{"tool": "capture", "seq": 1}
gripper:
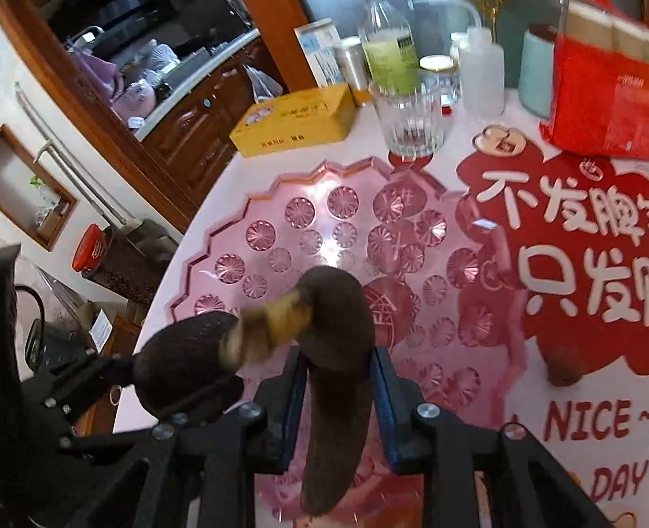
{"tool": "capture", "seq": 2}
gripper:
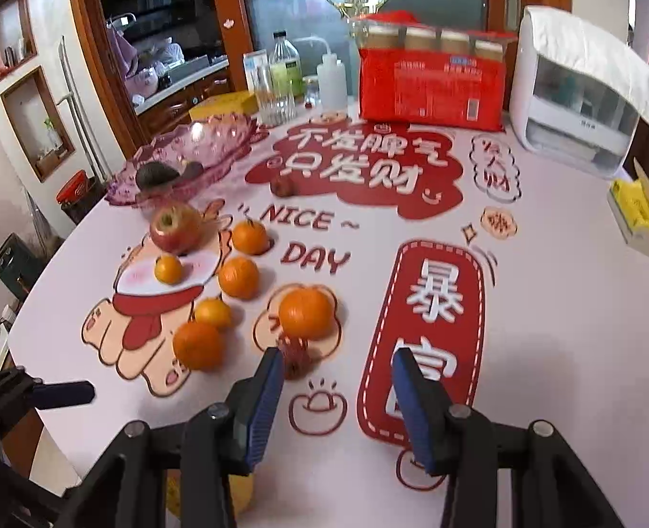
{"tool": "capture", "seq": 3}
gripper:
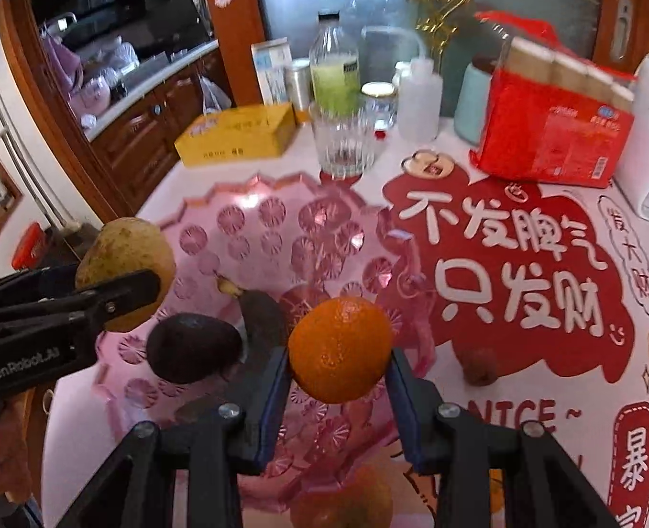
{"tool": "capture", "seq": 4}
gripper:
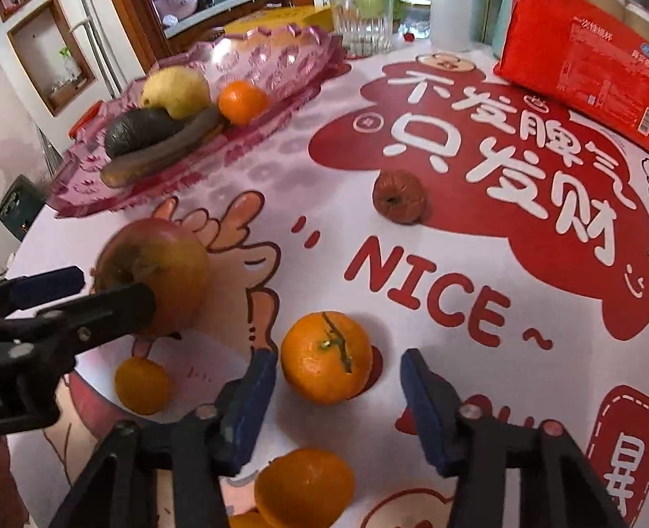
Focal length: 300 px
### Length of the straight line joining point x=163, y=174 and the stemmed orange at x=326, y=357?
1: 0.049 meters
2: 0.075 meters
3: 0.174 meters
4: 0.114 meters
4

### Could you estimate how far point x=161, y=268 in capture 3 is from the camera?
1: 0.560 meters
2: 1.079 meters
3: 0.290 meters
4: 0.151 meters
4

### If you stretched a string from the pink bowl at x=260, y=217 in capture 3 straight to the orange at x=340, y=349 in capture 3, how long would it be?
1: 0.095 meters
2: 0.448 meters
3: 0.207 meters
3

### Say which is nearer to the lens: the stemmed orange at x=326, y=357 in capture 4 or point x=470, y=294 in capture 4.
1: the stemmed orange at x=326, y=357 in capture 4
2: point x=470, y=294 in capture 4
1

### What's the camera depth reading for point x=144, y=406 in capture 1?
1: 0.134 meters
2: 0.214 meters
1

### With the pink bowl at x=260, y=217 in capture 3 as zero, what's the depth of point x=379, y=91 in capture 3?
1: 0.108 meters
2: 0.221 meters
1

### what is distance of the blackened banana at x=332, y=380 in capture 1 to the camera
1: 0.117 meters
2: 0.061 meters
1

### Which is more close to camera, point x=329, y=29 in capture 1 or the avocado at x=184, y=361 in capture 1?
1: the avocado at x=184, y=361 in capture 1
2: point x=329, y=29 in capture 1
1

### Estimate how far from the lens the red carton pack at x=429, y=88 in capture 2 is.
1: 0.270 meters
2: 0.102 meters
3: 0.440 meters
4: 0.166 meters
3

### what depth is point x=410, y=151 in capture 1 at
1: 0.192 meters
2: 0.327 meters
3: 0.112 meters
2

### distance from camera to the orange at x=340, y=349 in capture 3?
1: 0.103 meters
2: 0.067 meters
1

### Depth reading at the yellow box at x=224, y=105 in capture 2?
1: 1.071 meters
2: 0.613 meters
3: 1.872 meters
2

